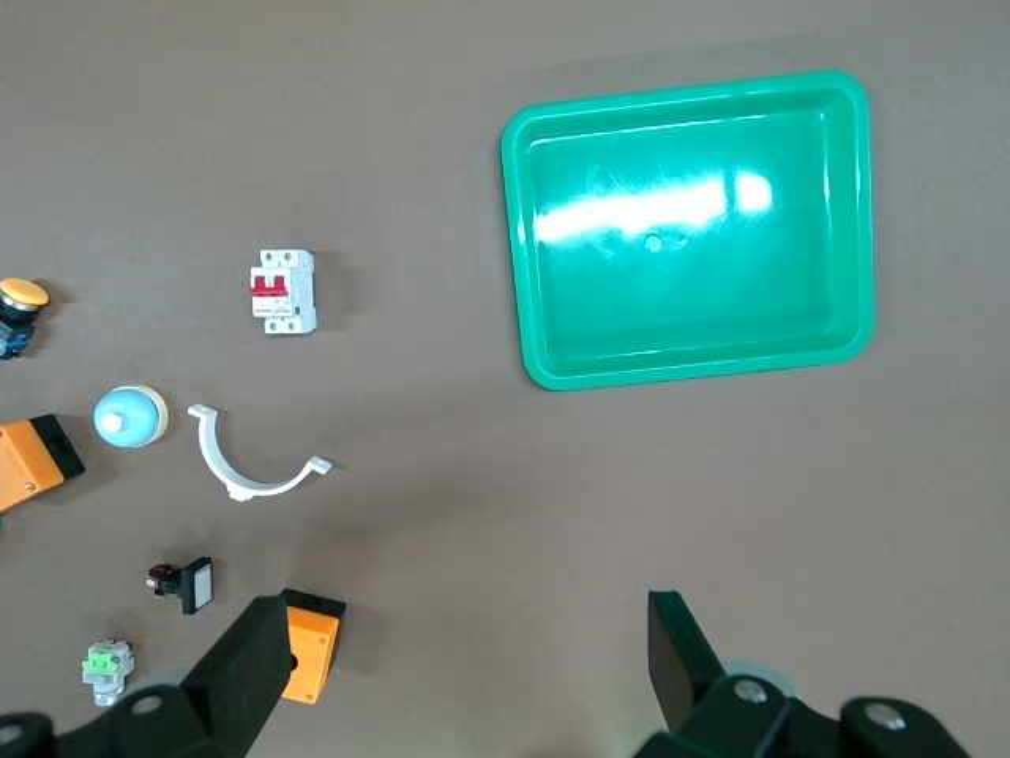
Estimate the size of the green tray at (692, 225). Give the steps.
Actual size ~ 33.5 cm
Edges: (511, 250), (869, 213)
Size in pixels = sqrt((869 - 511)**2 + (250 - 213)**2) = 360 px
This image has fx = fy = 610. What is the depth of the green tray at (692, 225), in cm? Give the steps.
Depth = focal length * actual size / size in pixels = 610 * 33.5 / 360 = 56.8 cm
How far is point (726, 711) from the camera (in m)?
0.10
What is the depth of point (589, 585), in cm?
65.3
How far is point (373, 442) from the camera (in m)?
0.64
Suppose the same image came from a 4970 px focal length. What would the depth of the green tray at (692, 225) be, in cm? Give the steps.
Depth = focal length * actual size / size in pixels = 4970 * 33.5 / 360 = 462.5 cm
